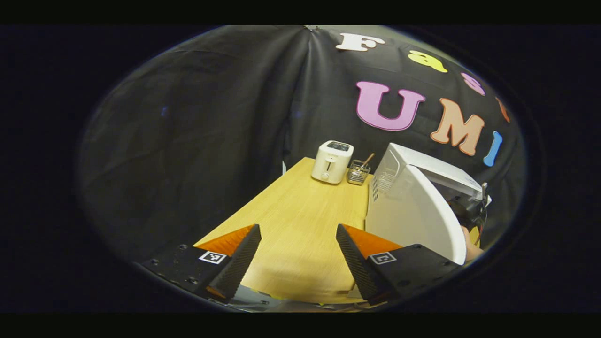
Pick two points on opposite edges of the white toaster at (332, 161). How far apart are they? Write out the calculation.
Physical span ≈ 11.8 cm
Endpoints: (316, 156), (347, 166)
Apparent span = √((347 − 316)² + (166 − 156)²) = 33 px
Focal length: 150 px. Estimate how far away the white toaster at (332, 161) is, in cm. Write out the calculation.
Depth = focal length × physical span / apparent span = 150 × 11.8 / 33 = 53.6 cm
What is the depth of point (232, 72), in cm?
35.1
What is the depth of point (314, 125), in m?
0.69
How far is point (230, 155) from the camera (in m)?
0.50
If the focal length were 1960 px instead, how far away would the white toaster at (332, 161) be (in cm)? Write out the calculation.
Depth = focal length × physical span / apparent span = 1960 × 11.8 / 33 = 700.8 cm
